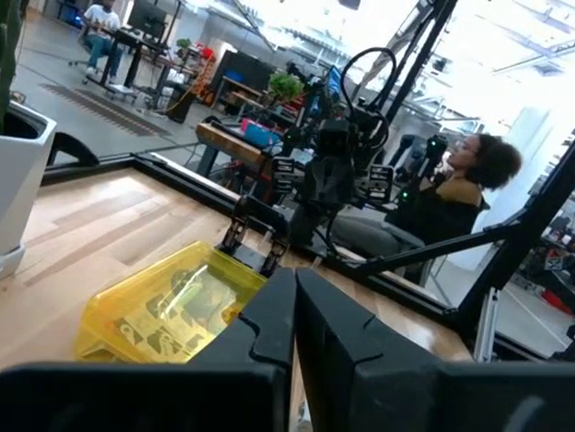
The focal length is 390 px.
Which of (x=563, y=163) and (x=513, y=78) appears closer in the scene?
(x=563, y=163)

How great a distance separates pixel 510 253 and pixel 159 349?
25.57 inches

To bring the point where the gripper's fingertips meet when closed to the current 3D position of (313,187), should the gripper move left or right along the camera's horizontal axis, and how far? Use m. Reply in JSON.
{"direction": "right", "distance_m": 0.038}

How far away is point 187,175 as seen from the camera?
81.7 centimetres

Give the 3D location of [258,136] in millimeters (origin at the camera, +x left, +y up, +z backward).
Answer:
(164, 433, -2113)

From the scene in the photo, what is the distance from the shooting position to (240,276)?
1.556 ft

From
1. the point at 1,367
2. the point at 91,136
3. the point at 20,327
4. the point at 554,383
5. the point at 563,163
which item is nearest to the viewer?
the point at 554,383

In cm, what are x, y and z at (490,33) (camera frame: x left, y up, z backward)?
(-235.7, 212.9, -464.1)

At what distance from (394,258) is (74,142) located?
60.4cm

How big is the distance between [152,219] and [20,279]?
255 millimetres

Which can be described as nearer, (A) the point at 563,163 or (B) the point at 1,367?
(B) the point at 1,367

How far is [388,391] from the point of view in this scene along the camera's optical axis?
0.049m

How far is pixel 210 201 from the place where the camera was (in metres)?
0.765

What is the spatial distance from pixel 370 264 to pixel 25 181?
61.1cm

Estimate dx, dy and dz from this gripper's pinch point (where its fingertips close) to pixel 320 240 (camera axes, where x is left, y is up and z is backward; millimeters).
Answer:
(-61, -29, -674)

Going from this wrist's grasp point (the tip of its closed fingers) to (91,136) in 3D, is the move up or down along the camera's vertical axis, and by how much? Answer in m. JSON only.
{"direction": "up", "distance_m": 0.713}

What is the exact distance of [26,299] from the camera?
0.324m

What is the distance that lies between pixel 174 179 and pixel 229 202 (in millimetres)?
121

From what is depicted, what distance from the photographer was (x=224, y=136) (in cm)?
176.5

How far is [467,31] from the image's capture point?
4.724 metres

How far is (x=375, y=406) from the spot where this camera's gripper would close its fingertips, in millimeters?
58

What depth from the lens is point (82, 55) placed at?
5183mm

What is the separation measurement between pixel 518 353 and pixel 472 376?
0.880m

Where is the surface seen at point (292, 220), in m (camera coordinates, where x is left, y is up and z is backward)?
(-0.009, -0.008, -0.760)

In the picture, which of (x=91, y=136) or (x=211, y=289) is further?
(x=91, y=136)

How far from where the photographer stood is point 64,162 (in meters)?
0.590

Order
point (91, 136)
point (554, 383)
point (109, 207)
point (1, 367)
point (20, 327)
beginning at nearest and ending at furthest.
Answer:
point (554, 383), point (1, 367), point (20, 327), point (109, 207), point (91, 136)
